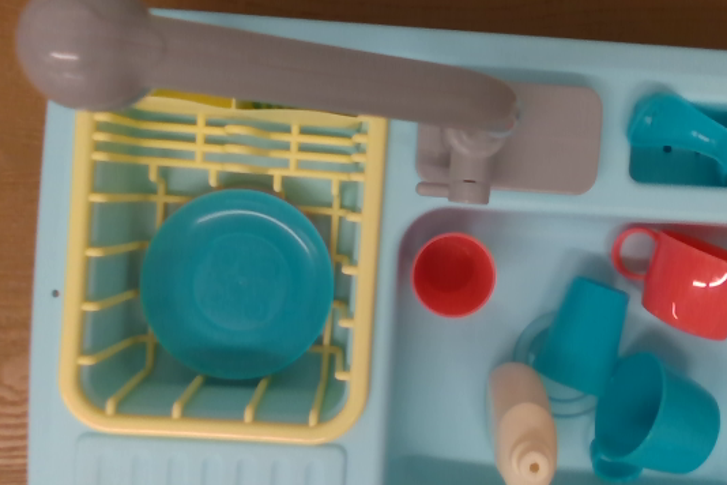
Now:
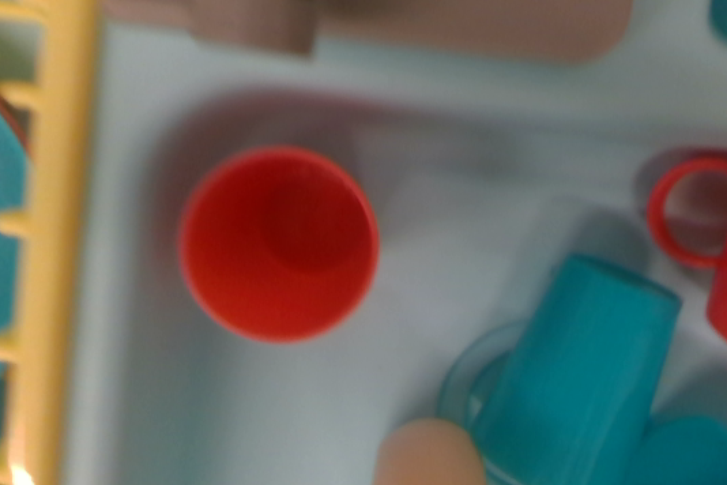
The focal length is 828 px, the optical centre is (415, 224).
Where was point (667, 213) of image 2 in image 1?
[621, 254]
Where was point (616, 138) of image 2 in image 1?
[594, 219]
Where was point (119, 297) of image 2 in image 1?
[389, 299]
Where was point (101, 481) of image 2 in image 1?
[381, 380]
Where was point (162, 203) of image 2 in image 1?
[401, 259]
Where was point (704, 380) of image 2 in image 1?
[646, 338]
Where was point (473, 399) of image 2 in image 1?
[530, 354]
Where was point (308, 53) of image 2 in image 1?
[487, 204]
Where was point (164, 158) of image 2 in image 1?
[404, 240]
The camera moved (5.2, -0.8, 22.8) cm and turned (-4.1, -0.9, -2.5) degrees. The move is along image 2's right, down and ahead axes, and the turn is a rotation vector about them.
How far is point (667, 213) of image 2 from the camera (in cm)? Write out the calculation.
Match in image 1: (621, 254)
Lens distortion: small
With the camera's turn undone = (621, 254) rotated by (4.1, 0.9, 2.5) degrees = (635, 204)
Shift in x = 635 − 667 = -32 px
Pixels from centre = 635 − 415 = 220 px
Depth = (focal length × move right − pixels from centre × move ahead) / shift = (828 × 5.2 − 220 × 22.8) / (-32) = (4305.6 − 5016) / (-32) = -710.4 / (-32) = 22.2 cm
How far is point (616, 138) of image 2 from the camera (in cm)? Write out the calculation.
Match in image 1: (594, 219)
Lens distortion: small
With the camera's turn undone = (594, 219) rotated by (4.1, 0.9, 2.5) degrees = (610, 168)
Shift in y = 168 − 138 = 30 px
Pixels from centre = 168 − 224 = -56 px
Depth = (focal length × move down − pixels from centre × move ahead) / shift = (828 × (-0.8) − (-56) × 22.8) / 30 = (-662.4 − (-1276.8)) / 30 = 614.4 / 30 = 20.5 cm
